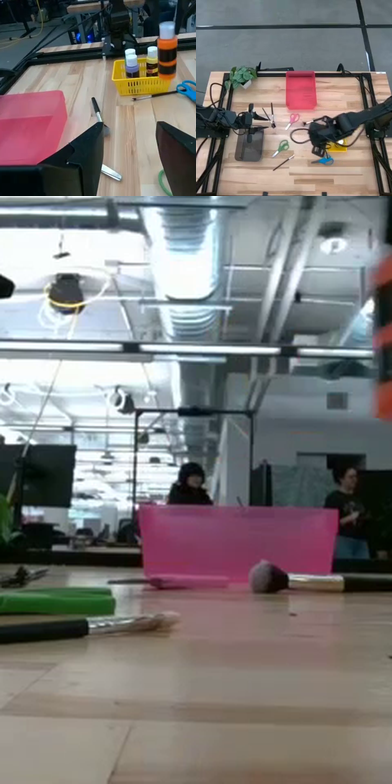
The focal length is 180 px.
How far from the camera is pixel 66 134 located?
0.398 m

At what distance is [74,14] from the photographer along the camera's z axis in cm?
191.2

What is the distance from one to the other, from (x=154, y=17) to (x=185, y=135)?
253 mm

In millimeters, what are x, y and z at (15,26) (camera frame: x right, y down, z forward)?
(-2159, -1916, 4956)

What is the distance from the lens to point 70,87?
55.7 cm

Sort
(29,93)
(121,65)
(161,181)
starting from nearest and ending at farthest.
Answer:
(161,181), (29,93), (121,65)

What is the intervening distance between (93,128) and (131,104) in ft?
1.171

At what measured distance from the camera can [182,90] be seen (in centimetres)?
44.2

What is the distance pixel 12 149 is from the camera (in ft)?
1.283

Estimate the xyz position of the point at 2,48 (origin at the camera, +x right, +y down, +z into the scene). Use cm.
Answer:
(-194.2, -102.1, 386.3)

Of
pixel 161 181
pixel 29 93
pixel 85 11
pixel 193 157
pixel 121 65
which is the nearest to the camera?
pixel 193 157

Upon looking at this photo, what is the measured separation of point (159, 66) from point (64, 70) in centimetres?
42.2

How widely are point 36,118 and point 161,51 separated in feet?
1.109

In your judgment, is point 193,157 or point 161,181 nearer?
point 193,157

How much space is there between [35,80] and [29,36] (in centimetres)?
398.2

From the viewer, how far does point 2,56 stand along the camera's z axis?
3476 millimetres

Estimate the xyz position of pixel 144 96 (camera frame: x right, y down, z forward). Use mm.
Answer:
(122, -5, 457)

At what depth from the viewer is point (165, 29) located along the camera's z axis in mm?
271

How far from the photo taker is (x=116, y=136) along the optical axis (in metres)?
0.368

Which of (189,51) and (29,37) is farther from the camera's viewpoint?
(29,37)

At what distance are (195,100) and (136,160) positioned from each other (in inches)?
8.41

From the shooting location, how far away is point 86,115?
1.441ft

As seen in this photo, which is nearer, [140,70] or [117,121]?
[117,121]
